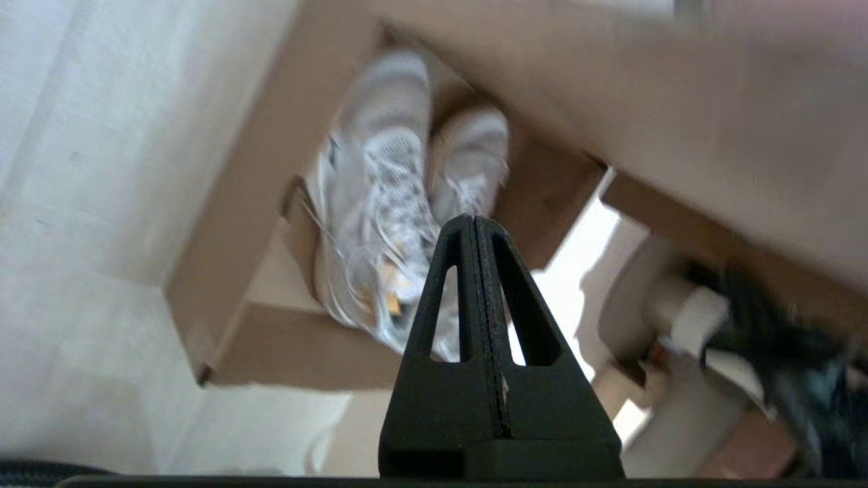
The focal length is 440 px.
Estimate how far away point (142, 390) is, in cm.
43.3
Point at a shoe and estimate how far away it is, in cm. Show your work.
Pixel: (381, 229)
Opposite edges: (365, 70), (381, 341)
Apparent size = √((381 - 365)² + (341 - 70)²) = 271 px
True size ≈ 24.5 cm
Distance from the camera = focal length × true size / apparent size = 440 × 24.5 / 271 = 39.8 cm
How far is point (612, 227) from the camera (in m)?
0.884
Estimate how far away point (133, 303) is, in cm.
39.0
